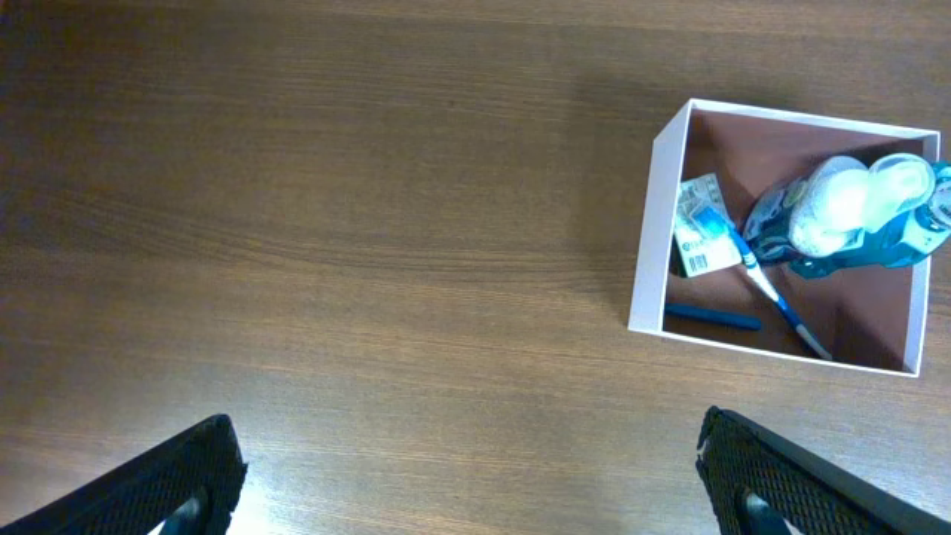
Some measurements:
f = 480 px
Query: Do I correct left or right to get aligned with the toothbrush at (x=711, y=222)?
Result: right
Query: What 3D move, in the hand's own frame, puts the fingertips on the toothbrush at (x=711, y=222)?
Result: right by 20.4 cm / down by 7.6 cm / forward by 32.5 cm
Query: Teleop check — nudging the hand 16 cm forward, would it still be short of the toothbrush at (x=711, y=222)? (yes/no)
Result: yes
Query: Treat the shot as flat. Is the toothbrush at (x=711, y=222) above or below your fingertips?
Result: above
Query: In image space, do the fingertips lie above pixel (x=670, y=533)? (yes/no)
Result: yes
